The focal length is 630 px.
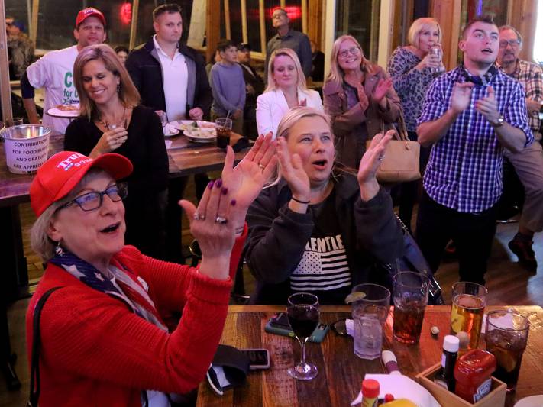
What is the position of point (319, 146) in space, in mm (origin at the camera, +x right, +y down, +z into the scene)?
(174, -204, 2276)

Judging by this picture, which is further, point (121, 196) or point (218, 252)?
point (121, 196)

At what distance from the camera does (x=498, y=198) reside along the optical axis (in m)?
3.18

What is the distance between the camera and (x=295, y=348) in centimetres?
176

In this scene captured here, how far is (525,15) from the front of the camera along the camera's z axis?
690 cm

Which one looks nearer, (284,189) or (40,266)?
(284,189)

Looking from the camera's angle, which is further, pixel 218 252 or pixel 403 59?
pixel 403 59

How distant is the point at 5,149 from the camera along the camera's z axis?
10.3 feet

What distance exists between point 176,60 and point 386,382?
3287mm

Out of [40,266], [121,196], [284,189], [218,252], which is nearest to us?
[218,252]

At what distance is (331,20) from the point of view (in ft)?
21.3

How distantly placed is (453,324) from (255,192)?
0.71m

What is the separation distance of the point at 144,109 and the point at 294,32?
3.86 metres

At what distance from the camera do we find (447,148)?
317cm

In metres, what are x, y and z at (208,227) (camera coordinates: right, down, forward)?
(-0.14, 0.05, 1.36)

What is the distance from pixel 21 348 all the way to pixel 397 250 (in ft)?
6.99

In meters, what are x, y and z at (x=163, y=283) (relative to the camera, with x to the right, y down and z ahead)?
(-0.32, 0.24, 1.90)

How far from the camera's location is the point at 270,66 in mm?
4164

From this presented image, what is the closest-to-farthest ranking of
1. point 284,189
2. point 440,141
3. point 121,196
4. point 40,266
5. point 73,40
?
point 121,196 < point 284,189 < point 440,141 < point 40,266 < point 73,40

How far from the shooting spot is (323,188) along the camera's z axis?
2.33 metres

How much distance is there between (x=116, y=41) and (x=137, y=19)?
1.46ft

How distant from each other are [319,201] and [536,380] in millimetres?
953

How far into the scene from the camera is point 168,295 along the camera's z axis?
1903 mm
